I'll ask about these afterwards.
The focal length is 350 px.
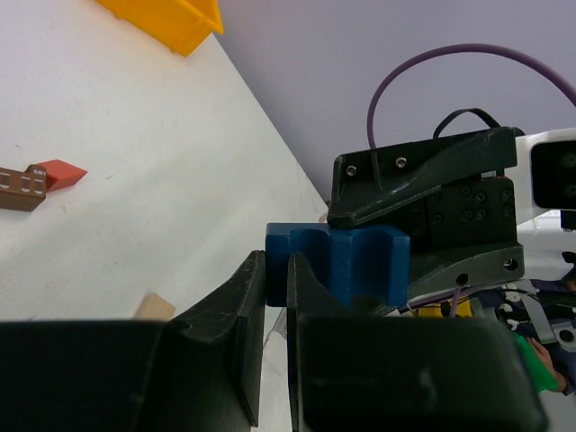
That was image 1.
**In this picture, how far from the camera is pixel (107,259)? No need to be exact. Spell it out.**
Thirty-four centimetres.

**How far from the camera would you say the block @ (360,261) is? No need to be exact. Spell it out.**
Sixteen centimetres.

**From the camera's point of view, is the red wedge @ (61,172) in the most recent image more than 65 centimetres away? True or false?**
False.

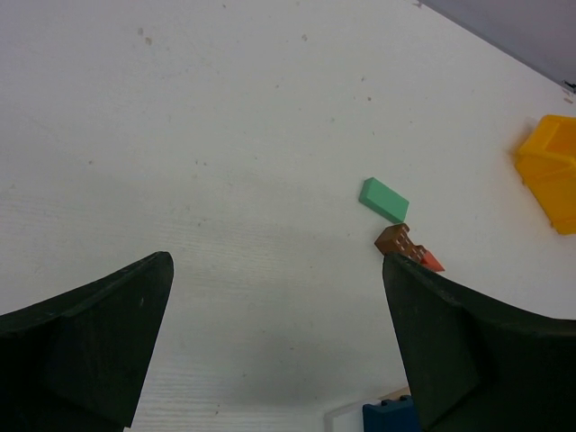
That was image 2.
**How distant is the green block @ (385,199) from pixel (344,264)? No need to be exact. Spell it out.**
Nine centimetres.

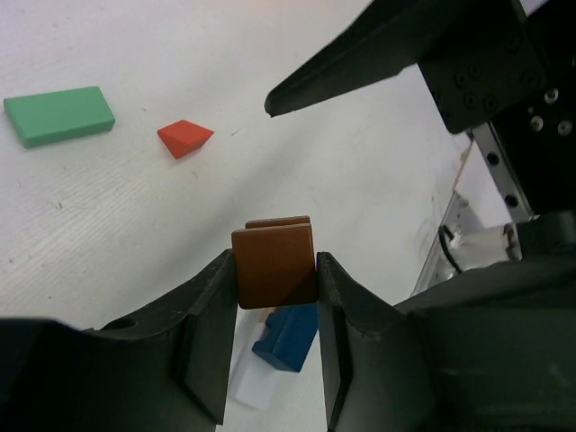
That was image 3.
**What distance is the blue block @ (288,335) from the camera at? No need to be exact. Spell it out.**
Twenty-seven centimetres.

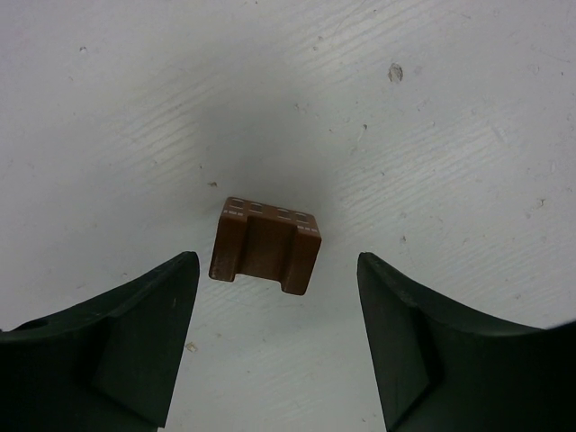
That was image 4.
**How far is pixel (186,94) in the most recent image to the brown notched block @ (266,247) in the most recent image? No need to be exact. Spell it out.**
Eight centimetres.

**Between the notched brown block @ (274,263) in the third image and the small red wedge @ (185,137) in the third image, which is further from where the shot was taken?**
The small red wedge.

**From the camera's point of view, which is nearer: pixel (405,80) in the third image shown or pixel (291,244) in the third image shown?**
Pixel (291,244) in the third image shown.

